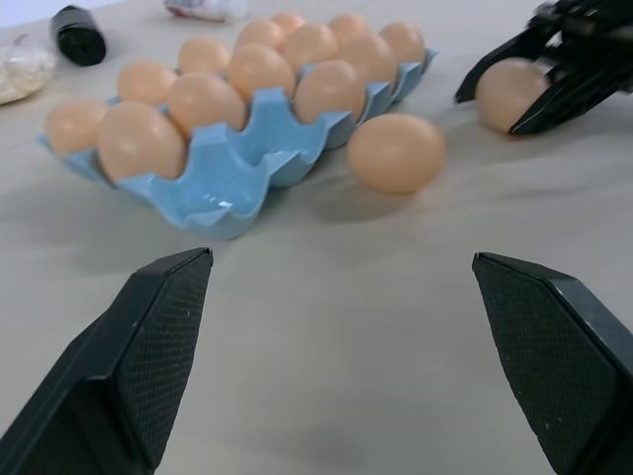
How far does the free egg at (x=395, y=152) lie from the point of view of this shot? 18.6 cm
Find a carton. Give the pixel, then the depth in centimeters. (x=233, y=188), 19.3 cm
